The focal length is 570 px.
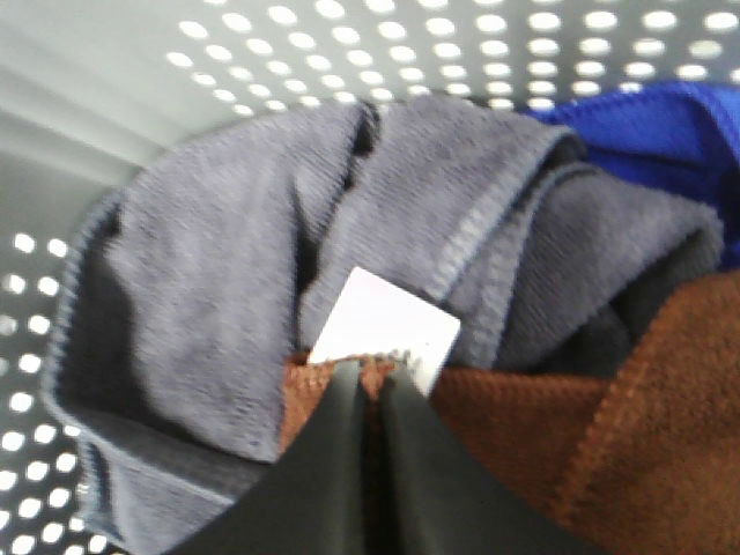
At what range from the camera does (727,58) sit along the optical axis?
0.115m

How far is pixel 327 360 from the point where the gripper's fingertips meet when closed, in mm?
12

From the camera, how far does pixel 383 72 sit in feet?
0.451

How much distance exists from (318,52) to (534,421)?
9.2 centimetres

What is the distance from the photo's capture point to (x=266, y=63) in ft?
0.442

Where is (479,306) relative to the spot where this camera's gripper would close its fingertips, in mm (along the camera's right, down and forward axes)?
(24, -20, 4)

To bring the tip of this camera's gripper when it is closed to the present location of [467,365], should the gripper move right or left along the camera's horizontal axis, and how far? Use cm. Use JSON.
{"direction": "right", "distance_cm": 2.2}

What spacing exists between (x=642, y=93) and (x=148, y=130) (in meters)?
0.126

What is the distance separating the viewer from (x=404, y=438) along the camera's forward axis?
0.086m

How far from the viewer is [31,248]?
144mm

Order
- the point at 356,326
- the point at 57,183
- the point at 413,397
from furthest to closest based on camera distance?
the point at 57,183
the point at 356,326
the point at 413,397

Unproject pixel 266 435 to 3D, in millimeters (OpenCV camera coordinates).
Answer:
(-23, 42, 130)

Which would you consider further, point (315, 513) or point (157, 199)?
point (157, 199)

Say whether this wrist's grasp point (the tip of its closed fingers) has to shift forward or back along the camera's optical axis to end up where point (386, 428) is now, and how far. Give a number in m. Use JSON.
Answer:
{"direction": "back", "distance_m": 0.029}

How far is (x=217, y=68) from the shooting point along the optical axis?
13.8 centimetres

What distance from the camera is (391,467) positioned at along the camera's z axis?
0.084m

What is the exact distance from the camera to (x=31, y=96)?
127 millimetres

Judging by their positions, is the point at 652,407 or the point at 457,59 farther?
the point at 457,59

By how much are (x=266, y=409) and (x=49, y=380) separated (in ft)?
0.163

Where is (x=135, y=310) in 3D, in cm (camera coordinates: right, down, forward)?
(-6.1, 1.5, 15.0)

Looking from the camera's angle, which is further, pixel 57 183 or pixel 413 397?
pixel 57 183

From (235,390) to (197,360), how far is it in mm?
14

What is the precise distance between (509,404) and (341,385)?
0.037 m

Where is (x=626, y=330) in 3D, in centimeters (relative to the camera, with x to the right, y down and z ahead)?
(5.6, 1.7, 12.4)

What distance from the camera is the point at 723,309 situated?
0.351 feet

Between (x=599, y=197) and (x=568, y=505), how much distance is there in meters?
0.064

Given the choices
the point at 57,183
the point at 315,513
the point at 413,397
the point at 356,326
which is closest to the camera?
the point at 315,513
